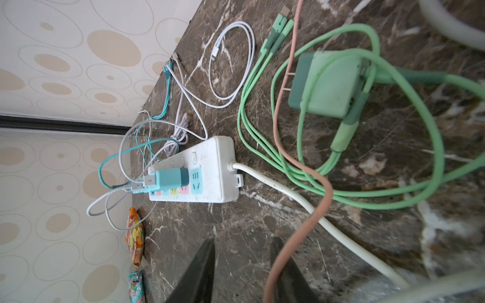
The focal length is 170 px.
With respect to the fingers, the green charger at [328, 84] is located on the right.
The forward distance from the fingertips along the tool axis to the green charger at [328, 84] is 0.063 m.
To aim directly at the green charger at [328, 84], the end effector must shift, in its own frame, up.
